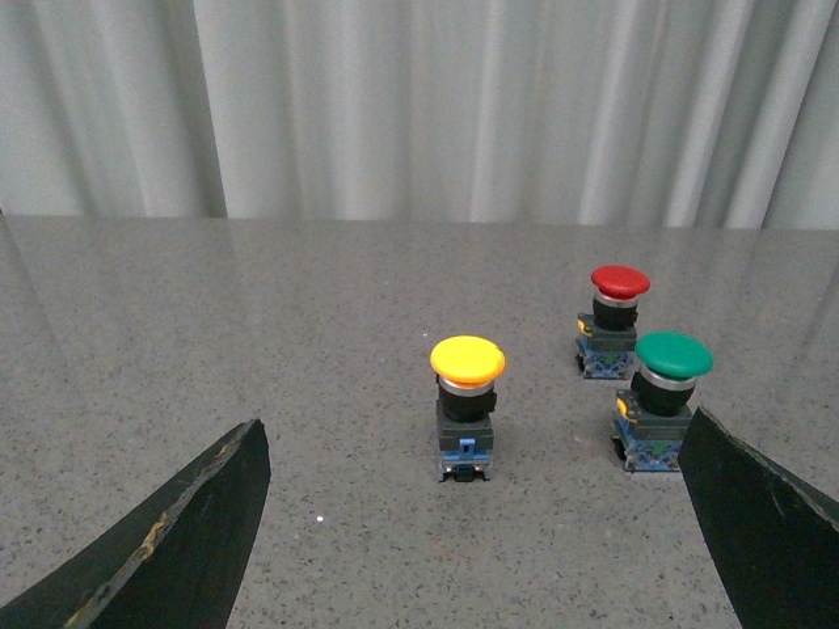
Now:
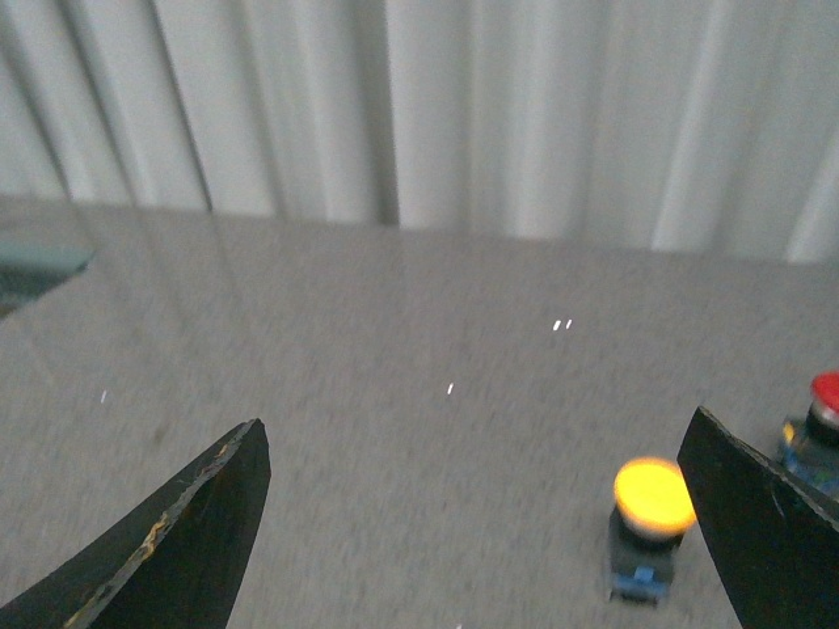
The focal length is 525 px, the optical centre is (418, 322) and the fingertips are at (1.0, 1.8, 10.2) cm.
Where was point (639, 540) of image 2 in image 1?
[458, 407]
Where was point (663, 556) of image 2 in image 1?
[482, 421]
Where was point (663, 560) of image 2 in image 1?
[482, 428]
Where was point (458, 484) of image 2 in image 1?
[292, 415]
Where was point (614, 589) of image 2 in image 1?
[446, 472]
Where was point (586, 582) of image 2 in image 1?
[421, 474]
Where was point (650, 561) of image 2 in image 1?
[471, 430]
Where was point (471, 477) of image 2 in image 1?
[305, 408]
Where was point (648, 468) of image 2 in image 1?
[461, 338]
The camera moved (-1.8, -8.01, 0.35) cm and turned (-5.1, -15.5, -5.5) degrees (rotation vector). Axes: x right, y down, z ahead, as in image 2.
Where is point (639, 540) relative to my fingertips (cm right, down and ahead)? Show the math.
Same point in image 1: (458, 407)
Lens distortion: small
Without the rotation = (458, 407) rotated by (5.1, 15.5, 5.5) degrees = (599, 374)
Disparity in y = 374 - 540 = -166 px
Pixels from centre = 374 - 322 = 52 px
Depth = (focal length · move down - pixels from centre · move ahead) / disparity = (525 · (-8.01) - 52 · 0.35) / (-166) = (-4205.25 - 18.2) / (-166) = -4223.45 / (-166) = 25.4 cm
Right of the camera = (x - centre x) · depth / focal length = (639 - 418) · 25.4 / 525 = 10.7 cm
Down from the camera = (y - centre y) · depth / focal length = (540 - 322) · 25.4 / 525 = 10.5 cm
From the fingertips = (right, down, depth) - fingertips = (10.7, 10.5, 25.4) - (1.0, 1.8, 10.2) = (9.7, 8.7, 15.2) cm
Between the fingers? no
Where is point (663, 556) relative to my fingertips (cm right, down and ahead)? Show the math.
Same point in image 1: (482, 421)
Lens distortion: small
Without the rotation = (482, 421) rotated by (5.1, 15.5, 5.5) degrees = (624, 391)
Disparity in y = 391 - 556 = -165 px
Pixels from centre = 391 - 322 = 69 px
Depth = (focal length · move down - pixels from centre · move ahead) / disparity = (525 · (-8.01) - 69 · 0.35) / (-165) = (-4205.25 - 24.15) / (-165) = -4229.4 / (-165) = 25.6 cm
Right of the camera ≈ 12.1 cm
Down from the camera ≈ 11.6 cm
From the fingertips = (right, down, depth) - fingertips = (12.1, 11.6, 25.6) - (1.0, 1.8, 10.2) = (11.1, 9.8, 15.4) cm
Between the fingers? no
